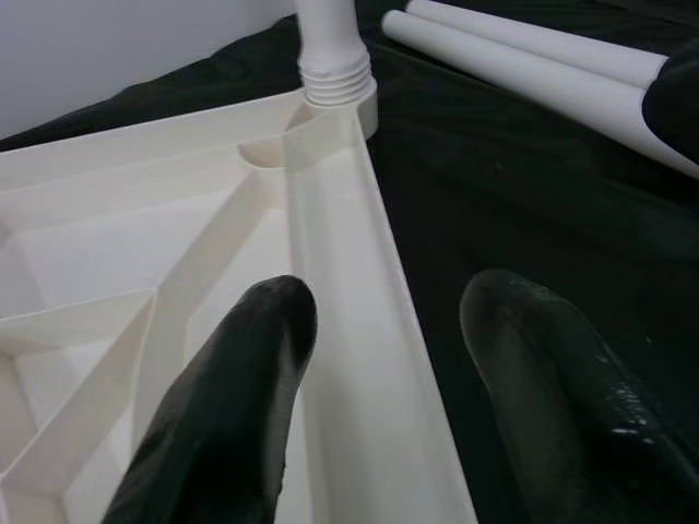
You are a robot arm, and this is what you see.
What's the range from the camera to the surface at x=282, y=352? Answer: 73 mm
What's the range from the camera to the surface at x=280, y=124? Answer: 290 mm
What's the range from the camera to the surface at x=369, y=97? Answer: 286 mm
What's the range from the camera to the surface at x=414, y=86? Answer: 337 mm
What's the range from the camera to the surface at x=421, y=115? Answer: 313 mm
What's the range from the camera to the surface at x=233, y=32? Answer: 401 mm
